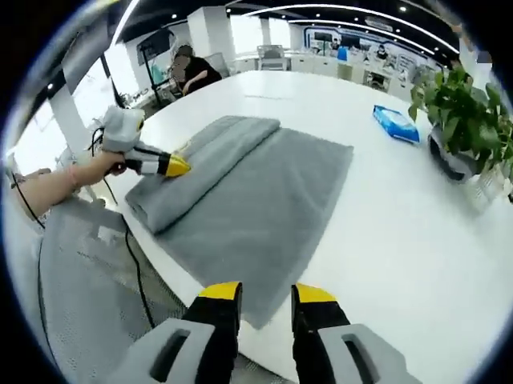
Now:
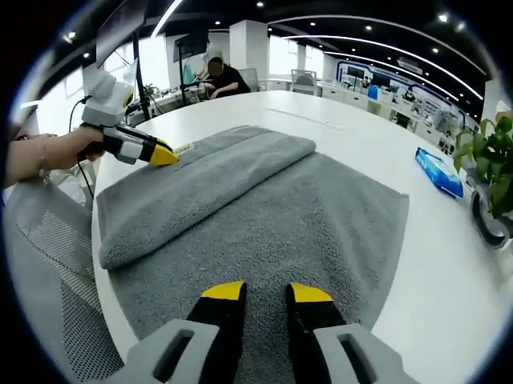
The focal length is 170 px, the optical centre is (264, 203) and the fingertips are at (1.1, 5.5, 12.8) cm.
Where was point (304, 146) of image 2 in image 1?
[271, 125]
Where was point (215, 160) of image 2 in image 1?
[210, 148]
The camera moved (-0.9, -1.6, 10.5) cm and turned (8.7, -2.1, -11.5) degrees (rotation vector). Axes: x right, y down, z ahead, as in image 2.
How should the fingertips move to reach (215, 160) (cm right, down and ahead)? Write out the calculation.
In image 1: (210, 148)
Lens distortion: too large to triangulate
Depth by eye ≈ 23.9 cm
Right of the camera ≈ -7.3 cm
Down from the camera ≈ -6.5 cm
Offset = (right, down, depth) - fingertips = (-7.3, -6.5, 23.9) - (1.1, 5.5, 12.8) = (-8.4, -12.0, 11.1) cm
Would the fingertips close on that exact spot? no
